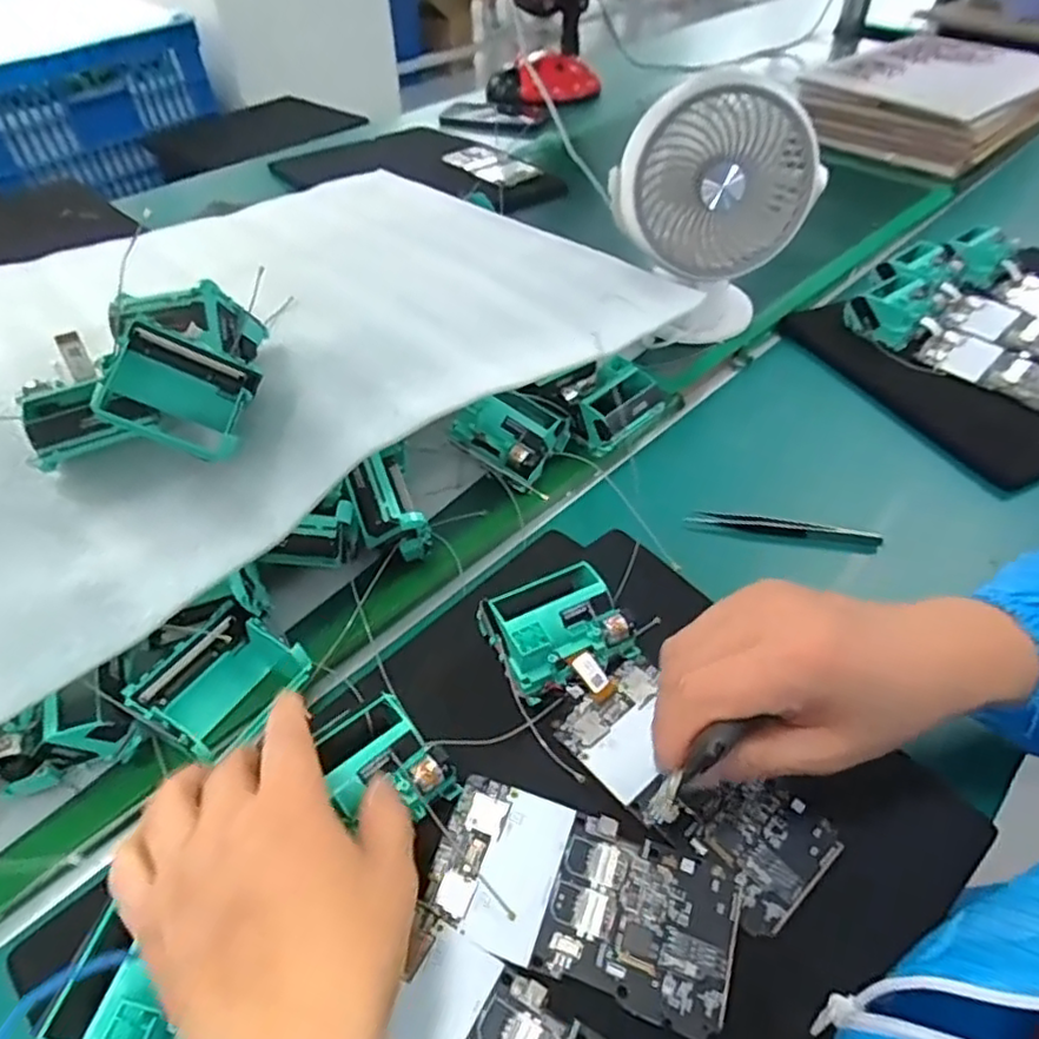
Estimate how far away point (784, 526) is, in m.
0.471
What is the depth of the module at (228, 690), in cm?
36.0
